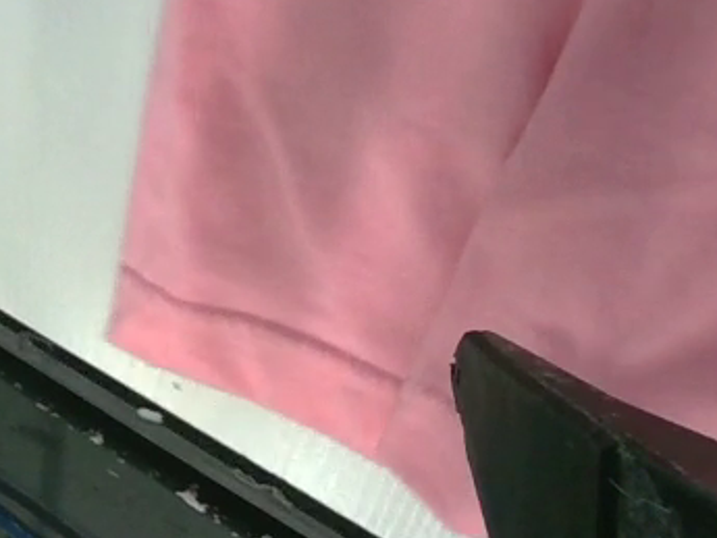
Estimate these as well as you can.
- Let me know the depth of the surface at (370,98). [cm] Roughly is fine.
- The surface at (370,98) sits about 20 centimeters away.
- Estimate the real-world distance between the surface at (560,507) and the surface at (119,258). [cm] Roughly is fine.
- 17 centimeters
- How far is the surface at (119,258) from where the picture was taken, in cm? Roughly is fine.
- Depth: 25 centimeters.
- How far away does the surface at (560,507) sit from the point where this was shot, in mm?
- Its depth is about 113 millimeters.
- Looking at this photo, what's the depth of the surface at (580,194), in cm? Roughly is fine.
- Depth: 19 centimeters.
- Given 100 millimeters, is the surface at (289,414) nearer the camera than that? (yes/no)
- No
